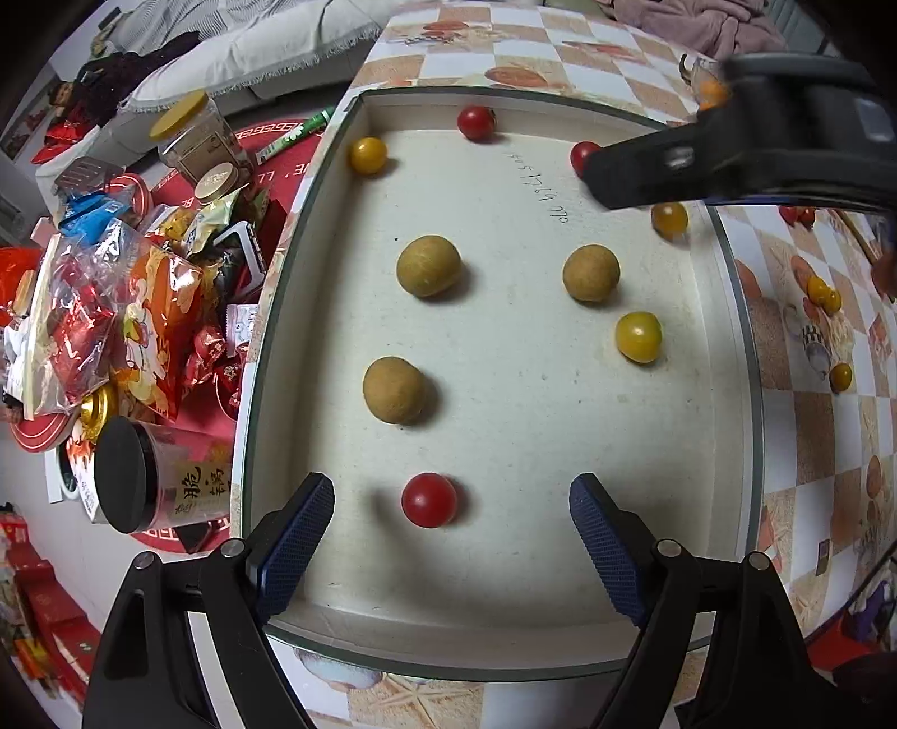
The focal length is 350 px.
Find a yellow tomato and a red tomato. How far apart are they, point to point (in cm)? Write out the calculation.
Yellow tomato: at (369, 156), depth: about 15.9 cm
Red tomato: at (428, 498), depth: about 11.6 cm
Gap across the image: about 17.1 cm
Depth gap = 15.9 - 11.6 = 4.3 cm
Total distance = sqrt(gap across the image^2 + depth gap^2) = sqrt(17.1^2 + 4.3^2) = 17.6 cm
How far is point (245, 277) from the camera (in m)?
0.32
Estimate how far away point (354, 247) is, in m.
0.16
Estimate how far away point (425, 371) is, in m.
0.14
